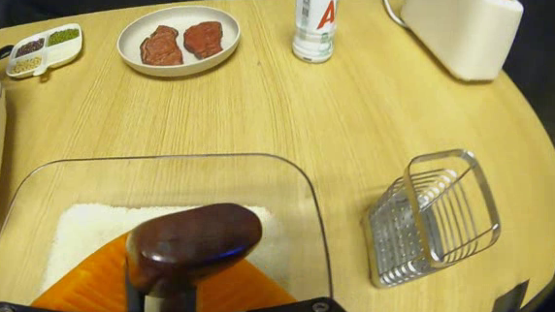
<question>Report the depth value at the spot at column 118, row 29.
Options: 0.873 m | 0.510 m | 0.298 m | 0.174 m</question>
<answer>0.510 m</answer>
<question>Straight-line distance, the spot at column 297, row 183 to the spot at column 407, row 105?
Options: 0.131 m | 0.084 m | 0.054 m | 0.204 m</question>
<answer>0.204 m</answer>
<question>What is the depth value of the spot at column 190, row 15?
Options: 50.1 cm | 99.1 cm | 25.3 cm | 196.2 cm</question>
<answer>50.1 cm</answer>
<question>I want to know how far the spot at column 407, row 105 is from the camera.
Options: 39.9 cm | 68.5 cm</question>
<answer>39.9 cm</answer>
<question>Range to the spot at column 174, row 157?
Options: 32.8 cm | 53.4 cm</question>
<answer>32.8 cm</answer>
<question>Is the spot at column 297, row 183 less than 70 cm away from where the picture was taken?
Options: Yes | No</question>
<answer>Yes</answer>
